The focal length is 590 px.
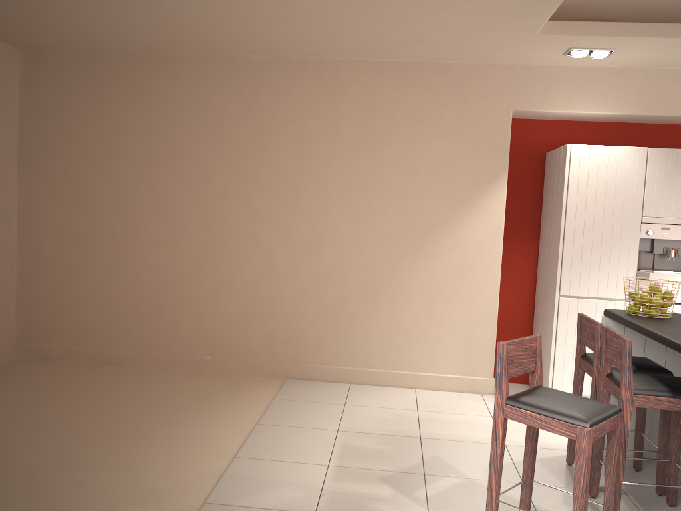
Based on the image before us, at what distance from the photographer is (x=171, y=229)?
5651 millimetres

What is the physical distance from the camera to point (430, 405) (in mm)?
5026

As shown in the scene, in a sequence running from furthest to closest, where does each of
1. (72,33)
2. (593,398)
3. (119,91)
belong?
(119,91) > (72,33) > (593,398)

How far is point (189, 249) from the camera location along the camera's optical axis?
5645 mm

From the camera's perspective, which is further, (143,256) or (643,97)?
(143,256)

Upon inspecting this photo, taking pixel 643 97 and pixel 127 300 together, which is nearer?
pixel 643 97

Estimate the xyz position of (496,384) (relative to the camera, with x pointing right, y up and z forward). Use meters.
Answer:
(0.75, -0.63, 2.83)

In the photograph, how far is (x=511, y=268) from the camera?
5791mm

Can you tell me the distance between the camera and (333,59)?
5.40m

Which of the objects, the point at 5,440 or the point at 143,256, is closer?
the point at 5,440

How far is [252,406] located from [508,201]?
10.1ft

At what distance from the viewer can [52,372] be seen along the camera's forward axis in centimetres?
547

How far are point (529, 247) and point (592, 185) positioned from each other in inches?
39.2

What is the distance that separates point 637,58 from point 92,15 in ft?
14.4

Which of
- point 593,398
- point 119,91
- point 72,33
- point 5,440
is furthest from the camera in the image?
point 119,91

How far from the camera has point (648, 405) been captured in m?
3.07

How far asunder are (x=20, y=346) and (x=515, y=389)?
486cm

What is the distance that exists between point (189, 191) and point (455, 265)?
2595mm

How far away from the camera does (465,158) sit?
17.5ft

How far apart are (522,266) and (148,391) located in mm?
3660

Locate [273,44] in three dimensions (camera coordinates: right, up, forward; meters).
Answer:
(-0.57, 1.78, 5.07)

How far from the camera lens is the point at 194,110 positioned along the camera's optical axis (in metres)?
5.55

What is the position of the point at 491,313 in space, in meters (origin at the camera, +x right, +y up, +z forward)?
(1.38, -0.57, 5.41)
